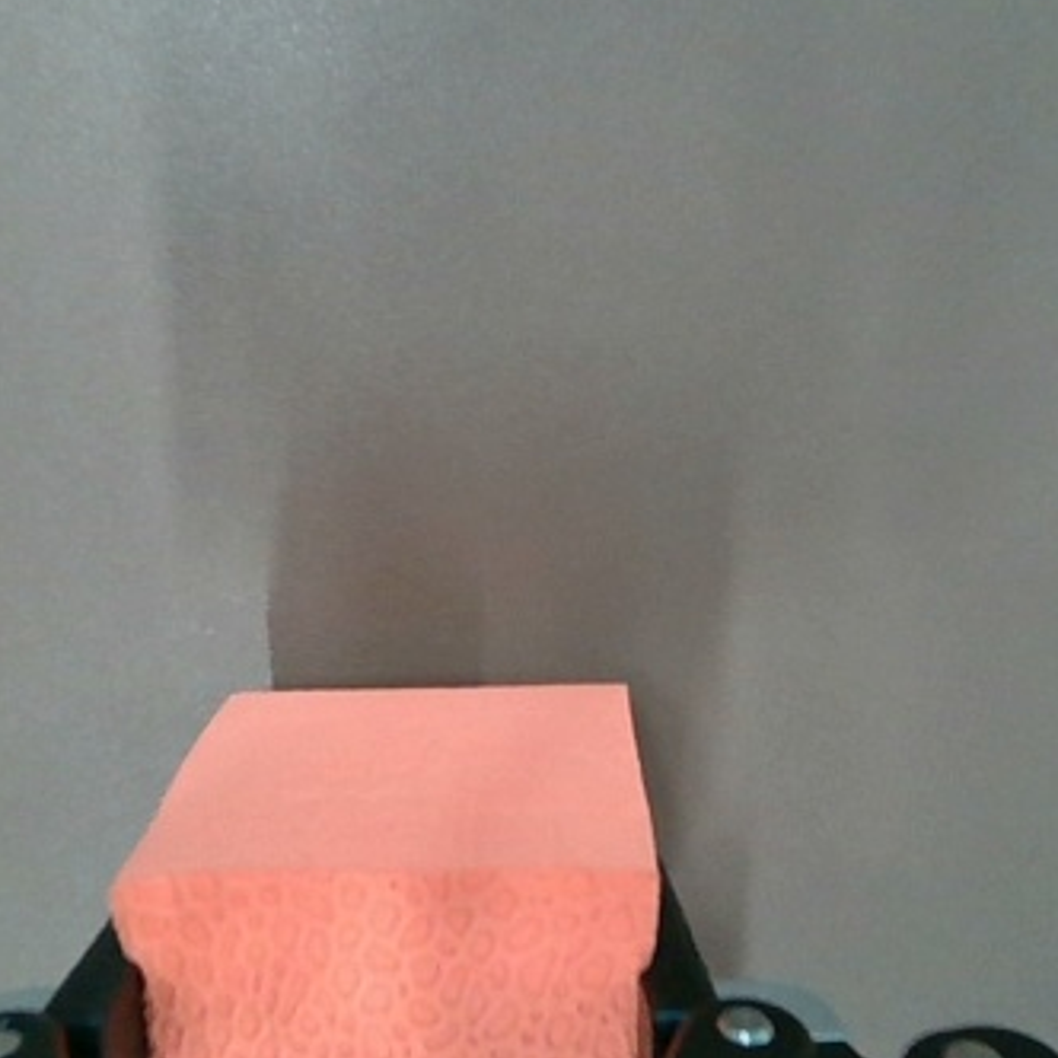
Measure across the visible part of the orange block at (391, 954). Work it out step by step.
Actual span ≈ 5.5 cm
Edges: (129, 954), (648, 954)
Span in the image = 648 − 129 = 519 px
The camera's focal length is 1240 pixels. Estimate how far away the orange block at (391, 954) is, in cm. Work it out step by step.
Distance = focal length × actual span / span in the image = 1240 × 5.5 / 519 = 13.1 cm
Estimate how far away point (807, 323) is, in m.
0.191
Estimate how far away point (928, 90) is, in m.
0.184
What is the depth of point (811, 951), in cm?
21.0
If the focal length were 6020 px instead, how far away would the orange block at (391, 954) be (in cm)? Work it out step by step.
Distance = focal length × actual span / span in the image = 6020 × 5.5 / 519 = 63.8 cm
